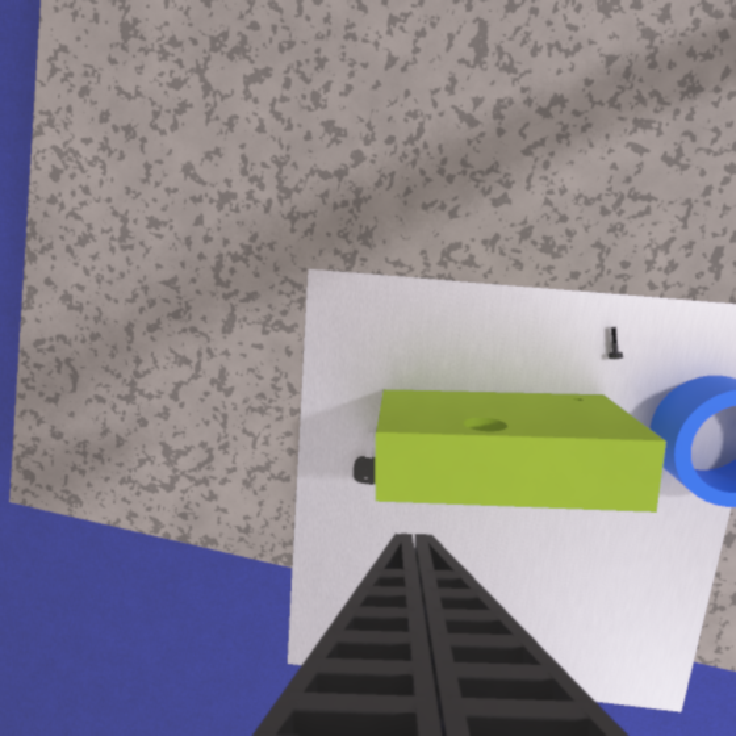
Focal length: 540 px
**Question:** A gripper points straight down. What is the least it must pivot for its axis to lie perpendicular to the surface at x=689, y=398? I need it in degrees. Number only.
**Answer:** 90

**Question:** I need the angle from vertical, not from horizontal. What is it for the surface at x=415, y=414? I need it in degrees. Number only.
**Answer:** 0

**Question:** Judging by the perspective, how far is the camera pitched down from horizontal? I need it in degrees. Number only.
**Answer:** 77

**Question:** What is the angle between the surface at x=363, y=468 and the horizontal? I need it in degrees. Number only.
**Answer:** 0

